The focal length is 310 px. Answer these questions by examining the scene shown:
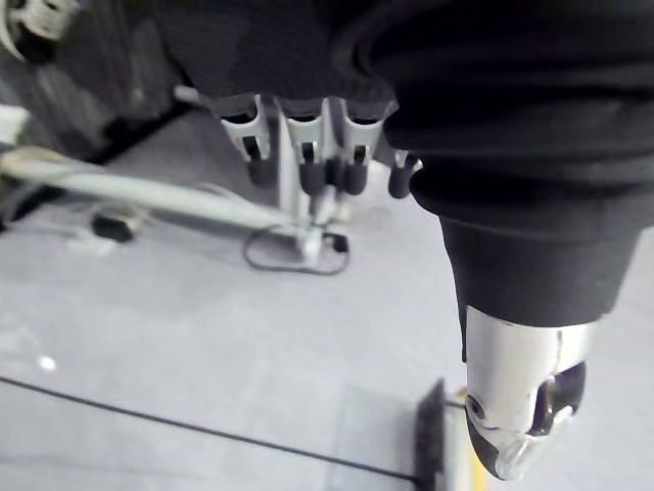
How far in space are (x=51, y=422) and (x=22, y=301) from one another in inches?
10.56

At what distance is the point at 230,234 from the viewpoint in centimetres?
74.5

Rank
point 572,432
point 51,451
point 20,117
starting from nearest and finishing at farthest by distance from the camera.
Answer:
point 51,451, point 572,432, point 20,117

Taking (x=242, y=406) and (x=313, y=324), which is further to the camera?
(x=313, y=324)

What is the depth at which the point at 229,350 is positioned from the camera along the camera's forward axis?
53.5cm

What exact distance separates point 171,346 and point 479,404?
54.5 cm

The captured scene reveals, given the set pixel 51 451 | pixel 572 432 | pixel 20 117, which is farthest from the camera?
pixel 20 117

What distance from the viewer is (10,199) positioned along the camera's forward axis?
2.099ft

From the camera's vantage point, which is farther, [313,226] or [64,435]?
[313,226]

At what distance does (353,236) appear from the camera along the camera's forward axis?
0.788 metres

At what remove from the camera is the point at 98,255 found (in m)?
0.656

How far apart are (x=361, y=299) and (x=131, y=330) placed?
1.408 ft

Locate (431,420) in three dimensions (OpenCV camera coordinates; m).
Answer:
(0.143, 0.243, 0.453)

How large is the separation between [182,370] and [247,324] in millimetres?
127

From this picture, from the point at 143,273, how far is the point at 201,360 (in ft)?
0.821

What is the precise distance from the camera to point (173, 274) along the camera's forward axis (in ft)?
2.104

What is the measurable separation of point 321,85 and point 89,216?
34.72 inches

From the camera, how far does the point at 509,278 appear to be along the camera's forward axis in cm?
6.6

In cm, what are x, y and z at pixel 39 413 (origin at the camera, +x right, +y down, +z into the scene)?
(-42.6, 22.7, 43.5)

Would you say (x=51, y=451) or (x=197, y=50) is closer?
(x=197, y=50)

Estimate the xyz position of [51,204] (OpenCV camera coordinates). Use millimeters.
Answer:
(-676, -124, 729)

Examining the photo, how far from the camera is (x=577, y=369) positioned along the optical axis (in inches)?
3.75

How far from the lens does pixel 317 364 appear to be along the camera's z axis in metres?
0.534
